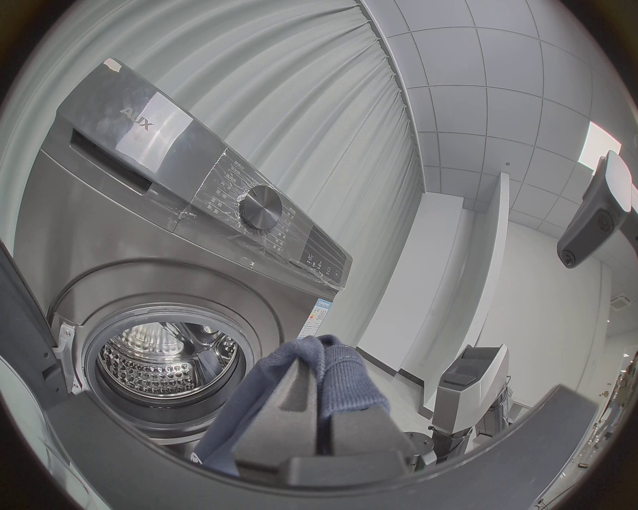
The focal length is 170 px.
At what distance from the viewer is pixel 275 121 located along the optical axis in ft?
2.165

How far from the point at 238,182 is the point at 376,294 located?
87.56 inches

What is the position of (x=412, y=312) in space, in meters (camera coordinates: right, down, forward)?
(1.299, 0.791, 2.139)

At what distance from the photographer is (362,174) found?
125.8 cm

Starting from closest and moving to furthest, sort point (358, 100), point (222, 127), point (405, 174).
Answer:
point (222, 127) < point (358, 100) < point (405, 174)

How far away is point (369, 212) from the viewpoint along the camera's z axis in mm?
1466

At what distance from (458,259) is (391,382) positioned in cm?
208.3

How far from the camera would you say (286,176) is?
806 millimetres

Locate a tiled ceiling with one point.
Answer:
(504,67)

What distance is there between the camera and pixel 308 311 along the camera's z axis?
0.373m

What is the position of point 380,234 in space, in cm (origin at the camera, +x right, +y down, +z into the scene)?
(66.5, -21.5, 177.1)

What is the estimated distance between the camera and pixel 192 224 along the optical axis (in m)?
0.171

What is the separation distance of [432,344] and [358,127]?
106.48 inches

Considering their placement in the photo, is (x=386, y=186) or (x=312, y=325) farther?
(x=386, y=186)

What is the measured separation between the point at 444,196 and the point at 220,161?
3.457m

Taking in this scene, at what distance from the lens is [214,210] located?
0.585 feet

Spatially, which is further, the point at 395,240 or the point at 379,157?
the point at 395,240

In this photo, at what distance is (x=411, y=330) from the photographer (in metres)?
2.058
